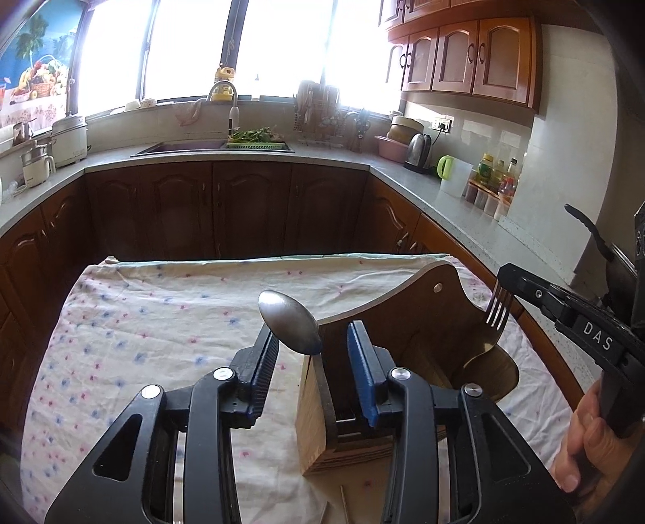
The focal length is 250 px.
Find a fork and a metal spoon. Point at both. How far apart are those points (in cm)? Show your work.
Fork: pixel (494, 318), depth ≈ 14.5 cm
Metal spoon: pixel (288, 322), depth ≈ 9.6 cm
Difference in the image plane ≈ 14.6 cm
Depth difference = 14.5 − 9.6 = 4.9 cm
Total distance = √(difference in the image plane² + depth difference²) = √(14.6² + 4.9²) = 15.4 cm
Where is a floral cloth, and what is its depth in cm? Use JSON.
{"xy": [161, 322], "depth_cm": 27.5}
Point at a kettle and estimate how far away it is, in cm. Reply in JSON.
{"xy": [417, 151], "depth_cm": 114.0}
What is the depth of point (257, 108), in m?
1.274
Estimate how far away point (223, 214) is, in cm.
110.0
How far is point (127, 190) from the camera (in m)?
0.903
